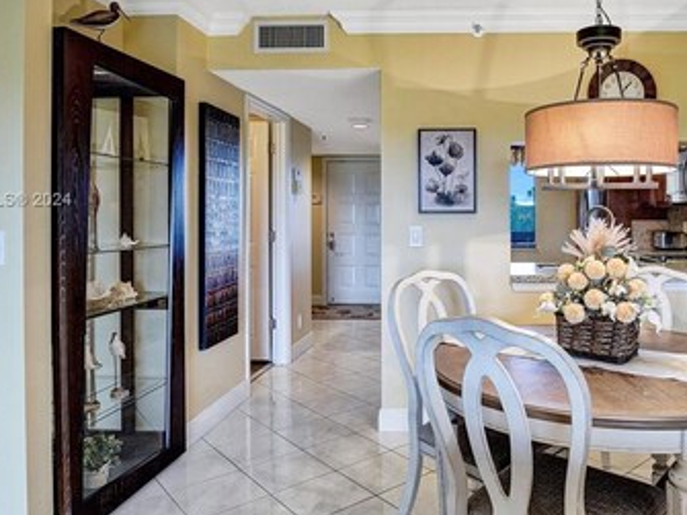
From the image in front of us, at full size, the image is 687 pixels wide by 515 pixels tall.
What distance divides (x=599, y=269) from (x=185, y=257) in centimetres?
217

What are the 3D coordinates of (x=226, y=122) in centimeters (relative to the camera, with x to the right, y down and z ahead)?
(-69, -86, 367)

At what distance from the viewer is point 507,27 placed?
9.83 feet

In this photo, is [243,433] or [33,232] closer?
[33,232]

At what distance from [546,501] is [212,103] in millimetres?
2895

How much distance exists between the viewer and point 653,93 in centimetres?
282

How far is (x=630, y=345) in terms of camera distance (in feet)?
5.93

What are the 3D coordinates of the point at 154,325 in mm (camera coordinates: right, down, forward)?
(-884, 313, 3100)

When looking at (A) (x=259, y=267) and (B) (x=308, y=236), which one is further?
(B) (x=308, y=236)

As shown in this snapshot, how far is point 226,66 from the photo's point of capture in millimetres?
3467

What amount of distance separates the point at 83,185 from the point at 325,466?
5.61 ft

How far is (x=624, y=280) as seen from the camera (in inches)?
69.6

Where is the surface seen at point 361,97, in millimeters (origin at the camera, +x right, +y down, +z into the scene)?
(148, -1144, 3965)

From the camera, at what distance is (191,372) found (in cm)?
344

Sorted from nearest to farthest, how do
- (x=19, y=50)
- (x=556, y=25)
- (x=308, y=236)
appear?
(x=19, y=50)
(x=556, y=25)
(x=308, y=236)

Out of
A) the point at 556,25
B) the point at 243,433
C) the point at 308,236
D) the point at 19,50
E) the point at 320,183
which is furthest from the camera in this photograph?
the point at 320,183

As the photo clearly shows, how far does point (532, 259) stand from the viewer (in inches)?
182

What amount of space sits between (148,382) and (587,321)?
222 cm

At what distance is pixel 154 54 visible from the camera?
125 inches

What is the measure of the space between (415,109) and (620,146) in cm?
180

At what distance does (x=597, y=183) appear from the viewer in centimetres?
192

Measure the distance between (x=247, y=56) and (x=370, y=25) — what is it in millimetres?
762

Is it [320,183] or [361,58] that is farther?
[320,183]
